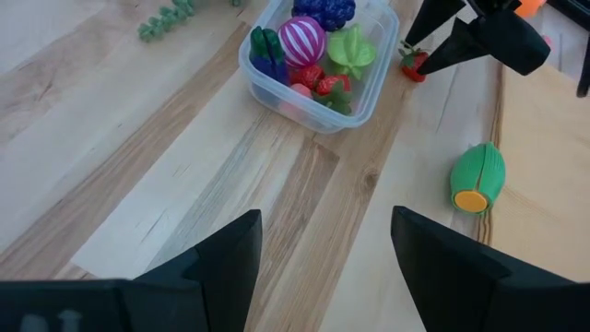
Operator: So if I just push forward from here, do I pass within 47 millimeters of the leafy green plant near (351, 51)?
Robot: No
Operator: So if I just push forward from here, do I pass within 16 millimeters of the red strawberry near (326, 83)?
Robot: No
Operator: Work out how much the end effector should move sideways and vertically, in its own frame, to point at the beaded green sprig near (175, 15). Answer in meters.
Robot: Move the gripper 0.131 meters to the left and 0.098 meters up.
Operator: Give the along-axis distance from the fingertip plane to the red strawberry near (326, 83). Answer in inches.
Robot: It's 7.0 inches.
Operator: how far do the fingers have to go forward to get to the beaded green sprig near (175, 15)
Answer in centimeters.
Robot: Around 22.7 centimeters to go.
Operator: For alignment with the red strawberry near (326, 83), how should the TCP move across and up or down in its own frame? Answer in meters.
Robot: The sideways and vertical offset from the gripper's axis to the red strawberry near (326, 83) is 0.015 meters to the right and 0.036 meters up.
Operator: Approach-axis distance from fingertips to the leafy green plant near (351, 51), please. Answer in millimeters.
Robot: Looks like 213 millimeters.
